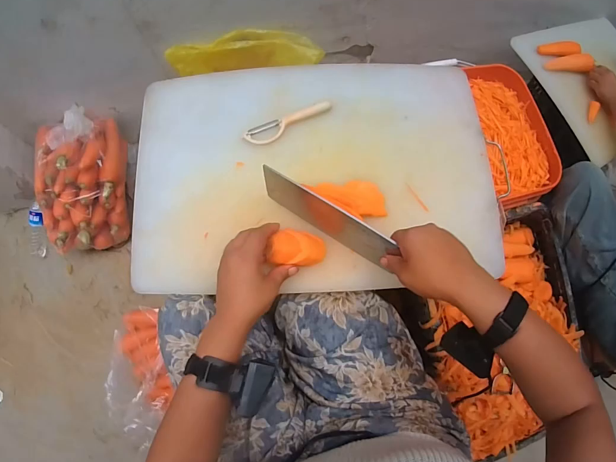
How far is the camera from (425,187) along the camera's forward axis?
516 millimetres

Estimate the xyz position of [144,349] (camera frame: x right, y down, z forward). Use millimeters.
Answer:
(-323, 243, 658)

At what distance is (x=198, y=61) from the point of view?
728 millimetres

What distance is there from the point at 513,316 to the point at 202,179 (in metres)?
0.441

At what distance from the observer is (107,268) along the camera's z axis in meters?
0.912

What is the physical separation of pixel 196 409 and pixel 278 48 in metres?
0.702

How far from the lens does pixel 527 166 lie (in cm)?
66.9

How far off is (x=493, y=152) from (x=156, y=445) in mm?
740

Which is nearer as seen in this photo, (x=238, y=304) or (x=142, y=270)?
(x=238, y=304)

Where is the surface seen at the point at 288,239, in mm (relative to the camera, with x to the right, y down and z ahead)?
(-25, 11, 468)

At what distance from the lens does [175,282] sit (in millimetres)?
490

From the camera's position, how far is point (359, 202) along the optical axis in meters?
0.488

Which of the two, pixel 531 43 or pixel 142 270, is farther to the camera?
pixel 531 43

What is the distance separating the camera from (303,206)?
0.498 m

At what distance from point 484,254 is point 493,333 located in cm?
18.2

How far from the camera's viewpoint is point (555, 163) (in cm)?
64.0

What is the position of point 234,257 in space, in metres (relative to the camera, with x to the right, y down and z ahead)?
(-0.085, 0.032, 0.422)

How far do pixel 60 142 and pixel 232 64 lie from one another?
44.7 centimetres

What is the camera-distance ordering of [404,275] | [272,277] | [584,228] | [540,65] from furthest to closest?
[540,65], [584,228], [272,277], [404,275]

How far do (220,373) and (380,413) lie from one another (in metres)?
0.247

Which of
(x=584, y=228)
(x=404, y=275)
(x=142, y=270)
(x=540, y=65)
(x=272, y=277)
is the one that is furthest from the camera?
(x=540, y=65)

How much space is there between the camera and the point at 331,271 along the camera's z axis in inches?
19.68
